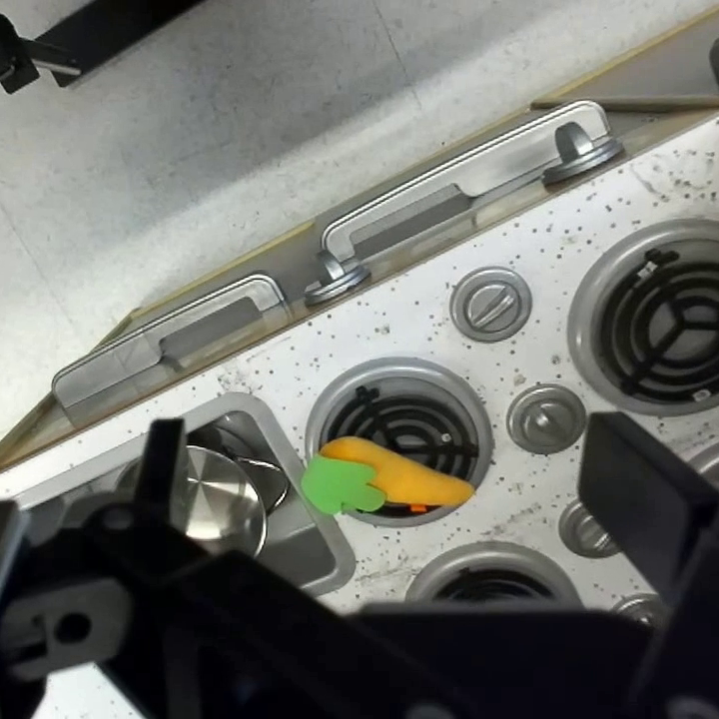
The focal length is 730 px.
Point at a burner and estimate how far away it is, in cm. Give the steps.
Location: (681, 306)
Endpoints: (663, 224), (696, 410)
Size in pixels = √((696 − 663)² + (410 − 224)²) = 189 px
Actual size ≈ 12.8 cm
Distance = focal length × actual size ÷ size in pixels = 730 × 12.8 ÷ 189 = 49.4 cm
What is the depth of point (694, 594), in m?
0.089
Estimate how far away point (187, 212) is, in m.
1.107
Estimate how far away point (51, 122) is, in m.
1.089
